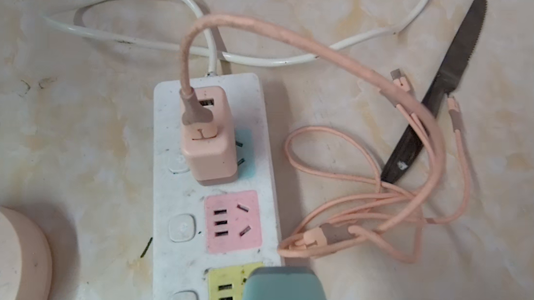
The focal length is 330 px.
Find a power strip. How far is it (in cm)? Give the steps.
Position in the image: (216, 225)
Endpoints: (153, 258), (281, 259)
Apparent size = √((281 - 153)² + (259 - 258)²) = 128 px
Actual size ≈ 7.7 cm
Distance from the camera = focal length × actual size / apparent size = 330 × 7.7 / 128 = 19.9 cm
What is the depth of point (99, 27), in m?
0.289
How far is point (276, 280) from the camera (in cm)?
10.3
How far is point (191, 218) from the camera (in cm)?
20.2
